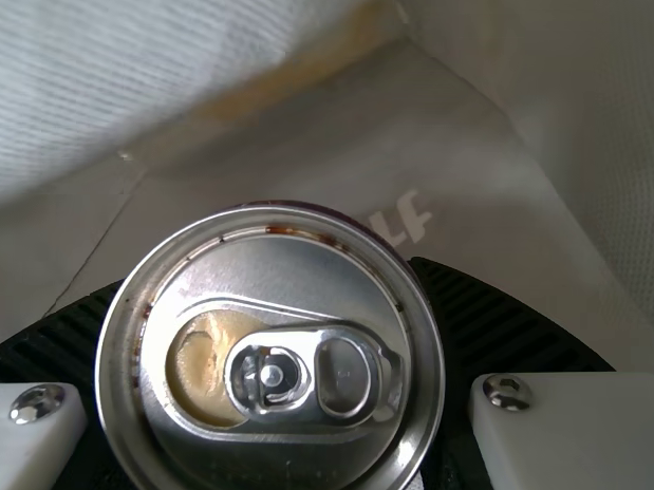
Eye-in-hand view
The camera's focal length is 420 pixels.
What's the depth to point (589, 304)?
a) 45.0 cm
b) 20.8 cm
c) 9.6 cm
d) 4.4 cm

b

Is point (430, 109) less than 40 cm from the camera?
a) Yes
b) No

a

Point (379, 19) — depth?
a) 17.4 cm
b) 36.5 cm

b

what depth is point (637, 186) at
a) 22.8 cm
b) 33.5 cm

a

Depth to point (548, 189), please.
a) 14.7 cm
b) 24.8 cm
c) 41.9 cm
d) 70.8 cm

b

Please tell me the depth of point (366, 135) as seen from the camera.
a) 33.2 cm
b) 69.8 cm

a

